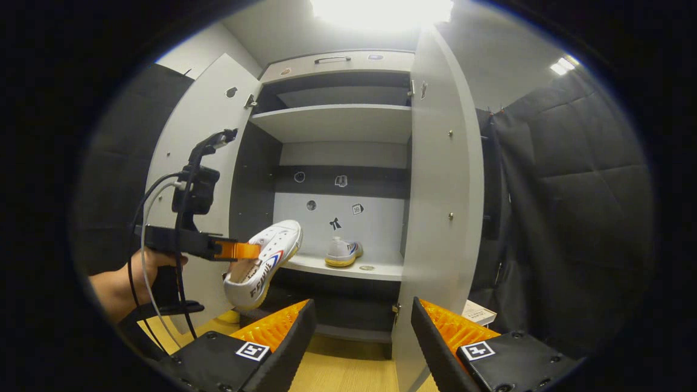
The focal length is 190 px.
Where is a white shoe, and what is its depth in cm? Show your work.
Pixel: (346, 251)
Opposite edges: (328, 249), (357, 257)
Apparent span = sqrt((357 - 328)^2 + (257 - 249)^2) = 30 px
Physical span ≈ 7.3 cm
Distance from the camera = focal length * physical span / apparent span = 190 * 7.3 / 30 = 46.2 cm
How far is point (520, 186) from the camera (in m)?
0.743
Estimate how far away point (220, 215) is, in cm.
40.2
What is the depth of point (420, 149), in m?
0.322
